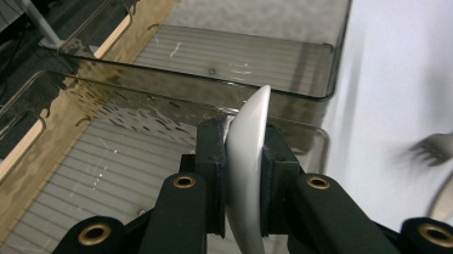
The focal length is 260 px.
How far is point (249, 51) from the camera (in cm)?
32.6
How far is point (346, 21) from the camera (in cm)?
21.9
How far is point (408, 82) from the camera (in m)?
0.265
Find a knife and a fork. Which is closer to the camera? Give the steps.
Knife: at (452, 197), depth ≈ 20.1 cm
Fork: at (437, 148), depth ≈ 22.3 cm
Compare the depths: 20.1 < 22.3
Closer: knife
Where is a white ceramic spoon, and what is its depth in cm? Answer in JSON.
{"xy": [245, 134], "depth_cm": 8.8}
